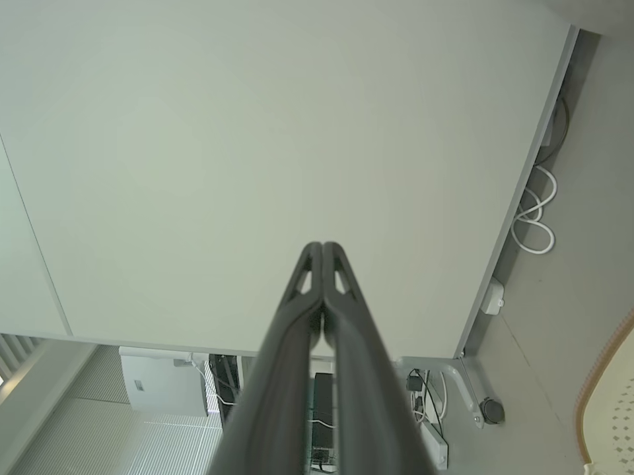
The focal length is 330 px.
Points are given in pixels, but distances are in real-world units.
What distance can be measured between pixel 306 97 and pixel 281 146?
11.2 cm

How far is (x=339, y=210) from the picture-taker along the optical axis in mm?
756

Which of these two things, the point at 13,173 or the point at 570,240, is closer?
the point at 570,240

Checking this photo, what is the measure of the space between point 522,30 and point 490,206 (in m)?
0.36

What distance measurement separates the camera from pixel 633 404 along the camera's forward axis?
39.2 cm

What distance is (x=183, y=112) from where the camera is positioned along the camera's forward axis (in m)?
0.66

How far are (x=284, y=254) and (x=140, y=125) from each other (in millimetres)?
426

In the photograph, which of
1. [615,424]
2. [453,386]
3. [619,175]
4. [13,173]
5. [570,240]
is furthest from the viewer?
[453,386]

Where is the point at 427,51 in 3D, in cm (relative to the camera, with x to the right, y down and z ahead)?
(20.8, -35.1, 59.1)

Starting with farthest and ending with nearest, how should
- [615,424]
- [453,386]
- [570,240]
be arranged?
1. [453,386]
2. [570,240]
3. [615,424]

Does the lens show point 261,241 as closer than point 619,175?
No

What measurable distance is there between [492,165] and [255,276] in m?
0.63

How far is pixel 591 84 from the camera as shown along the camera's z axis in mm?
600

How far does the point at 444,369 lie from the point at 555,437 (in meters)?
0.35

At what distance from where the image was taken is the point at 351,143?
680mm

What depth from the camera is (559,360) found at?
0.65m

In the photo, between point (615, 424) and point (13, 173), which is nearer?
point (615, 424)

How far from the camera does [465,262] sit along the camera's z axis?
2.674 ft

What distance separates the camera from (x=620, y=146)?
1.752 feet

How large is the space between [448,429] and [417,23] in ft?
4.19

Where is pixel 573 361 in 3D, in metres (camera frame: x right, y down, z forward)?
(0.510, 0.248, 0.611)

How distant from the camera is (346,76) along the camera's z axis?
61.7 centimetres

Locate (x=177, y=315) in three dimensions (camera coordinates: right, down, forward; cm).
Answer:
(-40.0, 22.5, 93.1)
